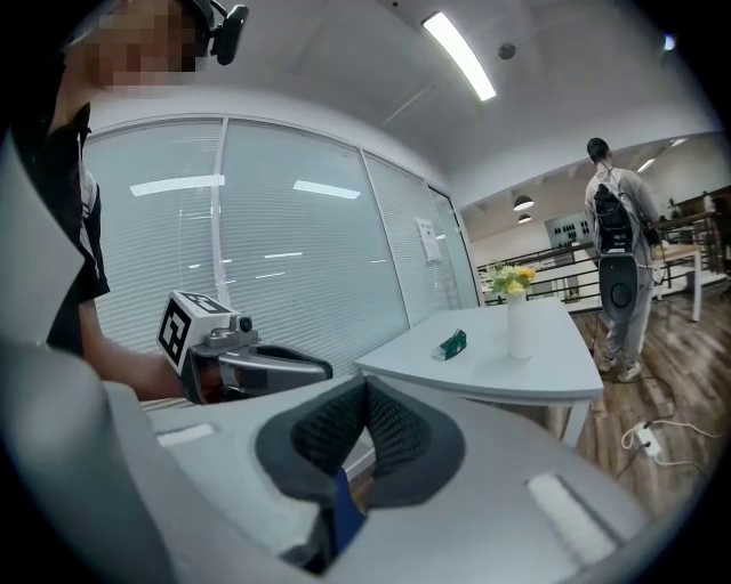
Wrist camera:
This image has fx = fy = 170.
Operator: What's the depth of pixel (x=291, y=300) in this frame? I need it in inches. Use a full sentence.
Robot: Relative to the camera, pixel (x=291, y=300) sits at a depth of 31.6 in.
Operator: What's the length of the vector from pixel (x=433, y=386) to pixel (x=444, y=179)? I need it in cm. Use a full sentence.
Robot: A string stretched from pixel (x=433, y=386) to pixel (x=444, y=179) would measure 351.7 cm.
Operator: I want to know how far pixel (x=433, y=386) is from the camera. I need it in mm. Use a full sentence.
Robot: Looking through the camera, pixel (x=433, y=386) is about 561 mm away.
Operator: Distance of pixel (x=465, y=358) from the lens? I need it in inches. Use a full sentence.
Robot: Along the camera's viewing axis, pixel (x=465, y=358) is 24.2 in out.
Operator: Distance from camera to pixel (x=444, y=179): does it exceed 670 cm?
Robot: No
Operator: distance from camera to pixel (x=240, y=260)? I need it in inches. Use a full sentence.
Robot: From the viewpoint of this photo, pixel (x=240, y=260) is 26.6 in away.
